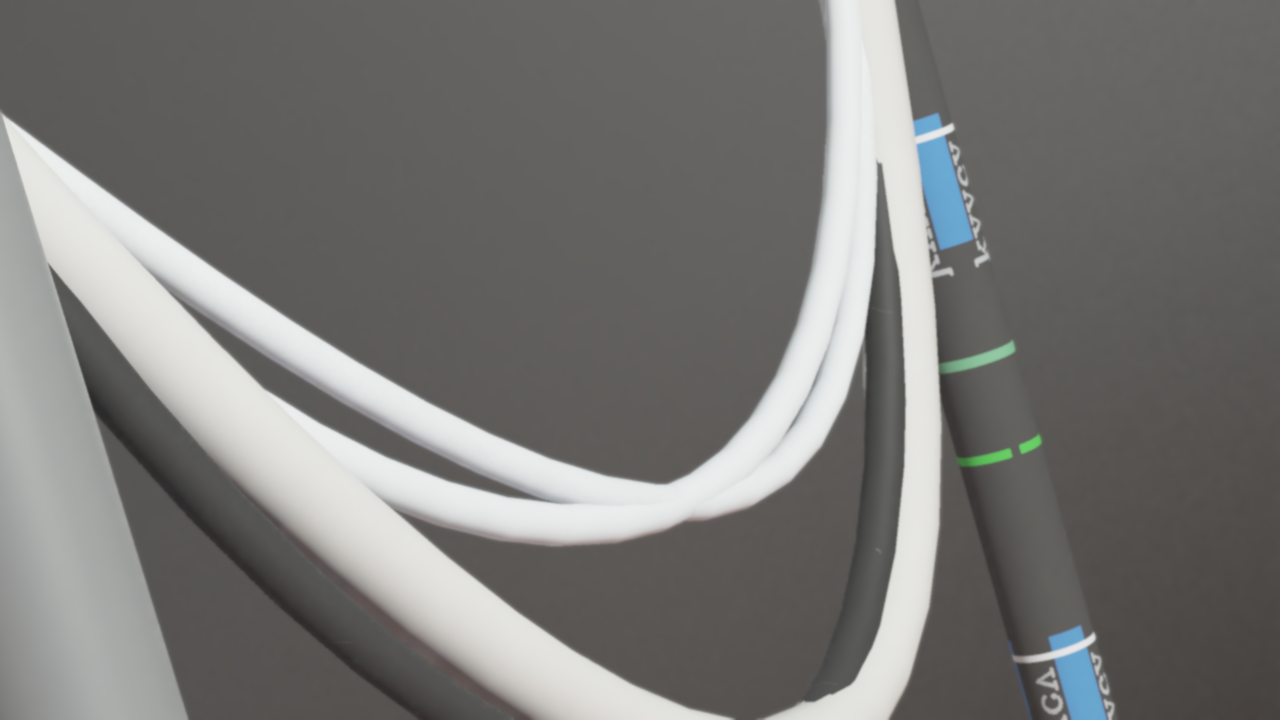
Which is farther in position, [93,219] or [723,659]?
[723,659]

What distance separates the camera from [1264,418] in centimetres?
118.0

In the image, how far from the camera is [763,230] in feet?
3.838

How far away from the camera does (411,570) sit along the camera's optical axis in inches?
21.32

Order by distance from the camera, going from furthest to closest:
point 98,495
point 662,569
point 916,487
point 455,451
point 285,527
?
point 662,569 → point 916,487 → point 455,451 → point 285,527 → point 98,495

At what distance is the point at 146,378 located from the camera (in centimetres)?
50.3

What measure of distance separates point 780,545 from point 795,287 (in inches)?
3.00

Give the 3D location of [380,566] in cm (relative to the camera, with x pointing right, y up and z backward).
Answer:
(-3.5, -2.8, -53.8)

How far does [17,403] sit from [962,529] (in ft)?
2.424

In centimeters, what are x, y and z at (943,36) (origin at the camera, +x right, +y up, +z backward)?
(8.8, 9.4, -116.4)

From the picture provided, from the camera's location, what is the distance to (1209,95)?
116.8 centimetres

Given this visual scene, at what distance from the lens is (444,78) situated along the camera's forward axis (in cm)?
116.2

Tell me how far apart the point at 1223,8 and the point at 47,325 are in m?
0.743

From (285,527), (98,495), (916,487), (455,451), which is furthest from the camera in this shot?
(916,487)

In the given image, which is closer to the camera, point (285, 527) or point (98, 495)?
point (98, 495)

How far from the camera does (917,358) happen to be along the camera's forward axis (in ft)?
2.314

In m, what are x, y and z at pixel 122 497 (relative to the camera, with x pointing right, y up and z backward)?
(-0.151, -0.040, -1.175)

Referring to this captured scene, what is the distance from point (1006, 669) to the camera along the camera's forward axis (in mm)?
1187

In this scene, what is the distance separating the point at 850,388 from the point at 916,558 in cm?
48.9

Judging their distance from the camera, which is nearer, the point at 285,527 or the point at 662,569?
the point at 285,527

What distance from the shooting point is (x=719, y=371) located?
1.174m

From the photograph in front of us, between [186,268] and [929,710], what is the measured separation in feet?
2.292

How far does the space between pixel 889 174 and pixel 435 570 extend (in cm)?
19.3
